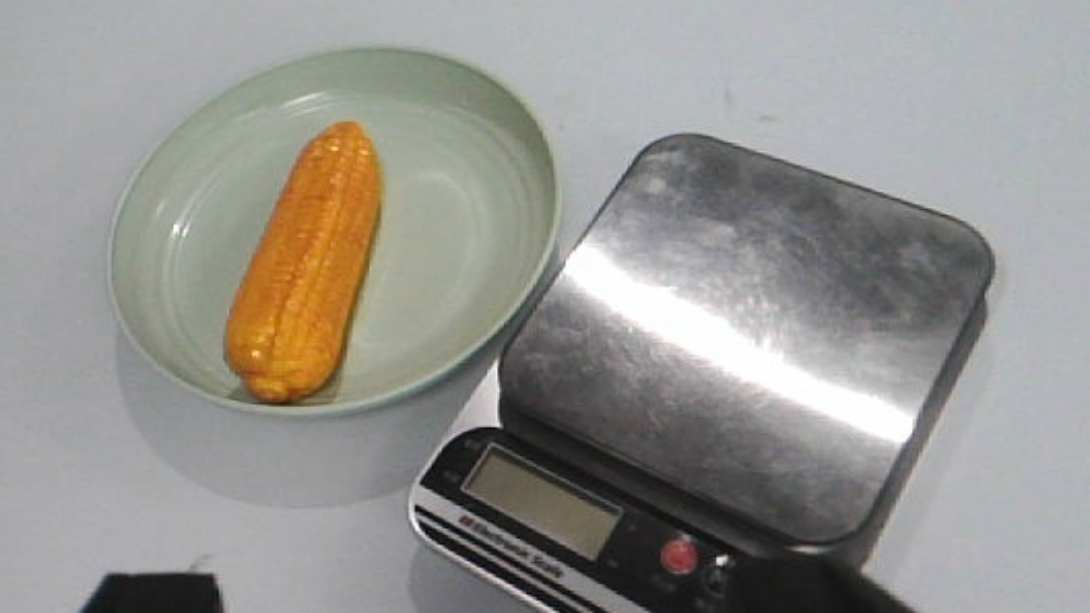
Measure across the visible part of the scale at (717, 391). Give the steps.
True span: about 13.6 cm
Opposite edges: (542, 296), (892, 498)
Span in pixels = sqrt((892 - 542)^2 + (498 - 296)^2) = 404 px
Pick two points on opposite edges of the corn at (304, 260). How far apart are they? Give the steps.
True span: about 4.3 cm
Opposite edges: (258, 247), (361, 276)
Span in pixels = sqrt((361 - 258)^2 + (276 - 247)^2) = 107 px
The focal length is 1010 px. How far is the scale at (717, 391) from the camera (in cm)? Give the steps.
Depth = focal length * true span / span in pixels = 1010 * 13.6 / 404 = 34.0 cm
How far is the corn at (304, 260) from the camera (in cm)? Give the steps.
Depth = focal length * true span / span in pixels = 1010 * 4.3 / 107 = 40.6 cm
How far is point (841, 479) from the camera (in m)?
0.33
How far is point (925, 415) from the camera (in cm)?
33.3
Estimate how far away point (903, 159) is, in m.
0.44
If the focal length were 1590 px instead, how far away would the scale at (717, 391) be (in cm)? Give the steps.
Depth = focal length * true span / span in pixels = 1590 * 13.6 / 404 = 53.5 cm
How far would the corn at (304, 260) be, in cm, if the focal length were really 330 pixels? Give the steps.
Depth = focal length * true span / span in pixels = 330 * 4.3 / 107 = 13.3 cm
